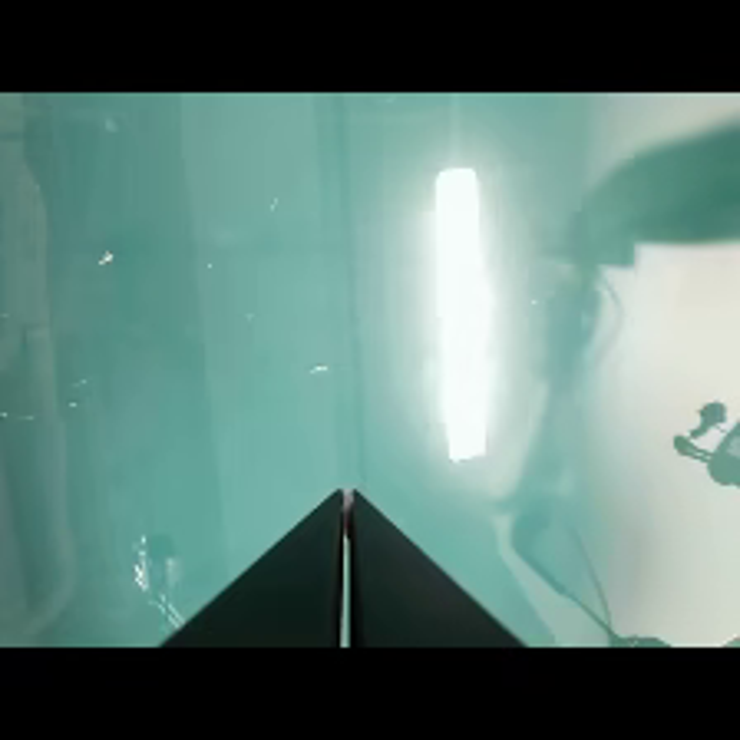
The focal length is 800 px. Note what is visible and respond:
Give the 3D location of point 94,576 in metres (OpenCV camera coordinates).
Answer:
(-0.131, 0.102, 0.416)

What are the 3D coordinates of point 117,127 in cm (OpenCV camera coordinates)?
(-10.9, -12.2, 37.9)

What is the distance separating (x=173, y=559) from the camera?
0.437m

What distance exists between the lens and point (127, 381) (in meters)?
0.407

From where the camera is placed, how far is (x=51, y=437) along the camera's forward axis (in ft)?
1.285

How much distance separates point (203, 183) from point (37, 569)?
0.213 m

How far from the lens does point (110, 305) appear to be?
1.293 ft

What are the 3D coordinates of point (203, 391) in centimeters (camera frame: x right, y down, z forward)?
(-7.7, 0.5, 43.0)

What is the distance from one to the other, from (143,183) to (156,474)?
15.1 cm

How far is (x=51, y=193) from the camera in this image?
37.1cm

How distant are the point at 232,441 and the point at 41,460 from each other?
0.335 feet

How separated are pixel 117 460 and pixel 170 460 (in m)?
0.029

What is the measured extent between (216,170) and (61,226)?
8.3cm

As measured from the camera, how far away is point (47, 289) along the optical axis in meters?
0.377

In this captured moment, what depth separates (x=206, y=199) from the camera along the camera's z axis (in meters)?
0.407

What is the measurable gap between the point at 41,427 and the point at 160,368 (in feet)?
0.215

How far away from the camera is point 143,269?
0.399 metres

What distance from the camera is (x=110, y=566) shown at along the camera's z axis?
1.376 feet
